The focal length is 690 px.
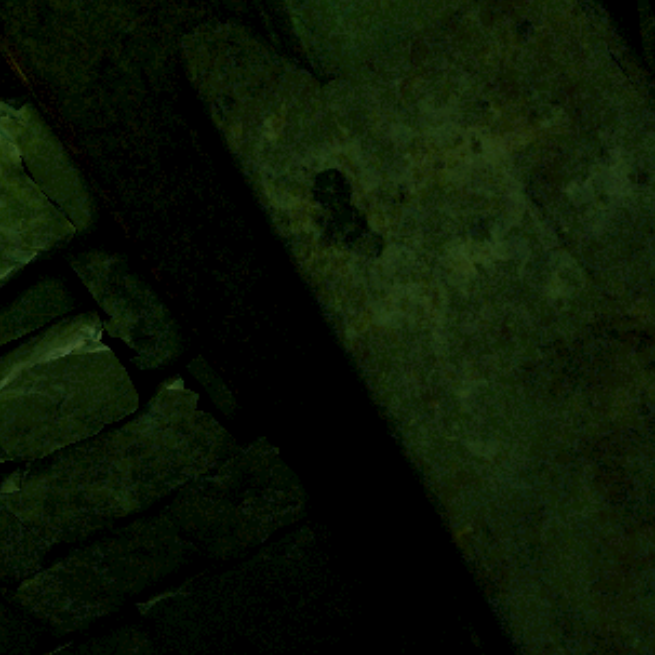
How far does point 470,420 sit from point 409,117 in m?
0.71

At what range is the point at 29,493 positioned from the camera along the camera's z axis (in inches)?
85.4

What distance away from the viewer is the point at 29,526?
2227 millimetres

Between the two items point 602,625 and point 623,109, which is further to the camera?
point 623,109

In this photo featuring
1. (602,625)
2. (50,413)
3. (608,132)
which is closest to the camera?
(602,625)

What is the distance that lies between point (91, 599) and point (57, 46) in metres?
1.95

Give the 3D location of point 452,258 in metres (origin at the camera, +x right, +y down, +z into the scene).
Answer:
(0.28, -0.16, 1.60)

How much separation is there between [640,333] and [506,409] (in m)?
0.34

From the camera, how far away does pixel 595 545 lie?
1.54 m

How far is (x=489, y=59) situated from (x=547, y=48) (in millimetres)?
137

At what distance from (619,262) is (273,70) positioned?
915 millimetres

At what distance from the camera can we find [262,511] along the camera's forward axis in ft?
8.35

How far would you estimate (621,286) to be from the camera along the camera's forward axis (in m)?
1.59

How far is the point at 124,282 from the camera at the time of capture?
202 centimetres

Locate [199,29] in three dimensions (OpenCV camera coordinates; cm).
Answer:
(-31, -73, 165)

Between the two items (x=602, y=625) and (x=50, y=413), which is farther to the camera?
(x=50, y=413)

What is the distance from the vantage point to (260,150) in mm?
1620

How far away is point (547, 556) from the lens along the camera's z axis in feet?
5.04

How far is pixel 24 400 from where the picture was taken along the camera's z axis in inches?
78.6

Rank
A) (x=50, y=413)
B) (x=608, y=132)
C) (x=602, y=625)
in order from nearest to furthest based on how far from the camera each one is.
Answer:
(x=602, y=625), (x=608, y=132), (x=50, y=413)

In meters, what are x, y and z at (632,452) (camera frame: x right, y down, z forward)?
(0.66, 0.27, 1.56)

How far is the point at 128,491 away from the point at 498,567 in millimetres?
1292

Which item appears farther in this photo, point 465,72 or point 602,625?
point 465,72
